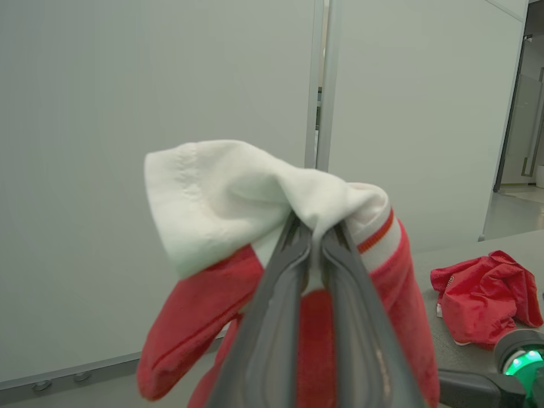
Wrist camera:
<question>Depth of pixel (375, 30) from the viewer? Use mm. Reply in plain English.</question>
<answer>In this image, the depth of pixel (375, 30) is roughly 790 mm.</answer>
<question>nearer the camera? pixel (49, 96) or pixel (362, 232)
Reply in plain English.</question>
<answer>Looking at pixel (49, 96) and pixel (362, 232), the camera sits closer to pixel (362, 232).</answer>
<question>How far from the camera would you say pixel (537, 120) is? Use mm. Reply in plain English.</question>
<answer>The camera sees pixel (537, 120) at a depth of 3631 mm.</answer>
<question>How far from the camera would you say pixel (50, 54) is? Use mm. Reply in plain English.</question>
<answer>The image puts pixel (50, 54) at a depth of 550 mm.</answer>
